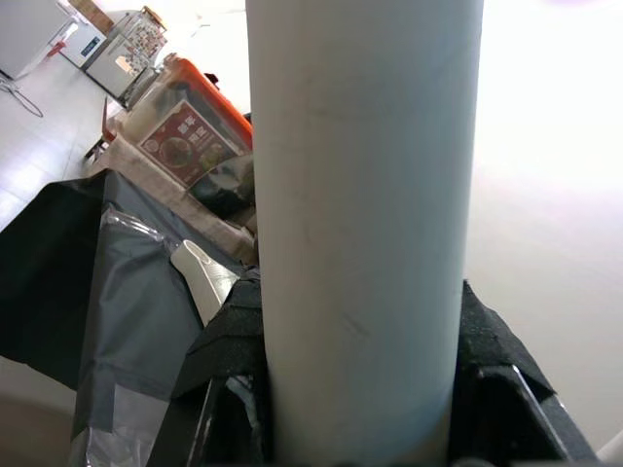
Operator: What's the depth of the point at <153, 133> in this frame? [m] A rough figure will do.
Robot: Somewhere near 1.06 m.
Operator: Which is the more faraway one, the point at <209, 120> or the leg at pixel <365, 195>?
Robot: The point at <209, 120>.
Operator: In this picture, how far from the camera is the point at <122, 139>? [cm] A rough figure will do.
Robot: It's about 102 cm away.
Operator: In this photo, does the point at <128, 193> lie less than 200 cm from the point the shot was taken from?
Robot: yes
